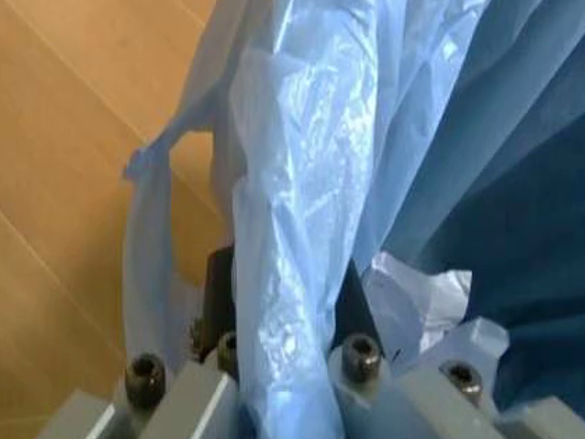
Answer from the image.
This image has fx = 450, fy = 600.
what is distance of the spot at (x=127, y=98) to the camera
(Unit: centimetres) Around 47.8 centimetres.
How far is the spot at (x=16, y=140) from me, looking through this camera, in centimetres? Around 42.1 centimetres.
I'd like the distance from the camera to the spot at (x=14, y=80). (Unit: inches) Around 17.8 inches.
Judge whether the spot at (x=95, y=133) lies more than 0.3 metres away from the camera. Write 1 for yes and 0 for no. 1
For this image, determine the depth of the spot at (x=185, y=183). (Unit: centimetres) Around 46.0 centimetres.
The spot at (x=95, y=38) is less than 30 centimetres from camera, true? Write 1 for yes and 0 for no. 0
